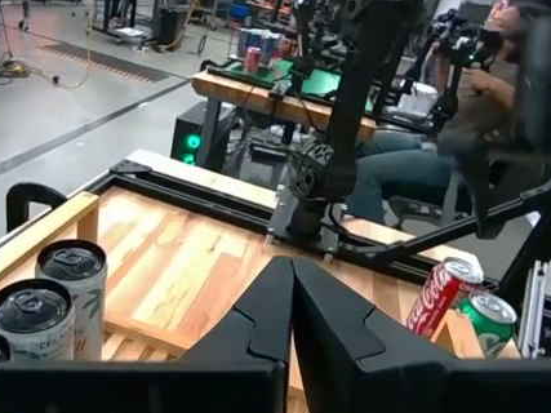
Pixel [12, 16] is how far from the camera? Tell me briefly.
=> Along the camera's viewing axis, pixel [12, 16] is 4.96 m out.
Of pixel [280, 262] and pixel [121, 63], which one is farther from the camera? Tell me briefly.
=> Of pixel [121, 63] and pixel [280, 262], the one sitting further away is pixel [121, 63].
For pixel [238, 229] and pixel [23, 83], which is farther from the camera? Tell me briefly.
=> Of the pair pixel [238, 229] and pixel [23, 83], the one farther out is pixel [23, 83].
Length of the straight line joining pixel [240, 136] and pixel [238, 229]? Tell me briefly.
=> From pixel [240, 136] to pixel [238, 229] it is 2.13 m.
I want to know how far pixel [240, 136] is from the camera. Tell me briefly.
=> Measured from the camera, pixel [240, 136] is 2.81 m away.
In this photo, does pixel [5, 312] lie less than 0.2 m from the point the shot was taken from? Yes or no?
=> no
